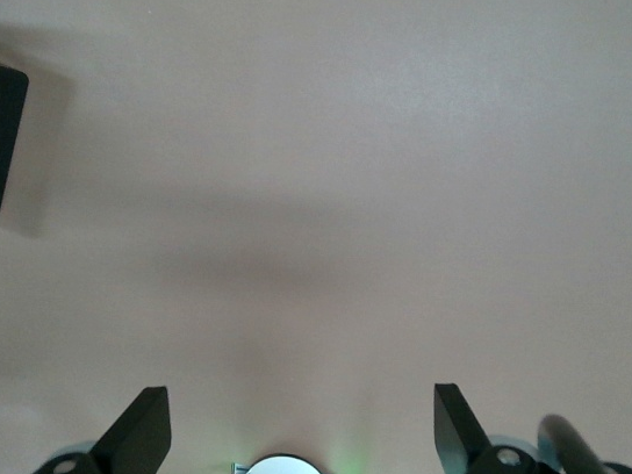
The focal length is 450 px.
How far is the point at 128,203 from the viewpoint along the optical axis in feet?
2.25

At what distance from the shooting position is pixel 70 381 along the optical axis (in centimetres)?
76.4

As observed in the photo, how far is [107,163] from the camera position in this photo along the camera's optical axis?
0.67 m

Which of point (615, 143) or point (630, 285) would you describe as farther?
point (630, 285)

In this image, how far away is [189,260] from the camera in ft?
2.28

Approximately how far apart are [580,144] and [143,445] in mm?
655

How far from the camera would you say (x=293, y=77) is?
620mm

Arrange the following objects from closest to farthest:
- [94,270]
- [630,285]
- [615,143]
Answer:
[615,143] → [630,285] → [94,270]

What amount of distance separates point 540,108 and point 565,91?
38 mm

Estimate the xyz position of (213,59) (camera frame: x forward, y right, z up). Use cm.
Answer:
(62.6, -14.3, 24.7)

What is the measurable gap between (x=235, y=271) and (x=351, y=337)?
20.6 cm

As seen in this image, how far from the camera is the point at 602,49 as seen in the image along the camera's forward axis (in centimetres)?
57.2

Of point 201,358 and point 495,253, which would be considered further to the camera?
point 201,358

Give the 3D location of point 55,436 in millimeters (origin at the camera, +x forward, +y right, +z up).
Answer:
(791, -450, -344)

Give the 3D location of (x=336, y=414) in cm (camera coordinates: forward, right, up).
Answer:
(73.0, 3.3, -28.6)

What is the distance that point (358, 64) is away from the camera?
608mm

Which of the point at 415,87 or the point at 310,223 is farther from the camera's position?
the point at 310,223

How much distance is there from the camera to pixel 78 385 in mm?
765

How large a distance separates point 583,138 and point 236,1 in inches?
20.14

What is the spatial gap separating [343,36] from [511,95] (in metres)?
0.24

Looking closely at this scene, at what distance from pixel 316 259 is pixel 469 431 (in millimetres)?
560

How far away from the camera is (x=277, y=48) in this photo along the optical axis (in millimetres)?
614

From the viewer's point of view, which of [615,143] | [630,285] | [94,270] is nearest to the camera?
[615,143]
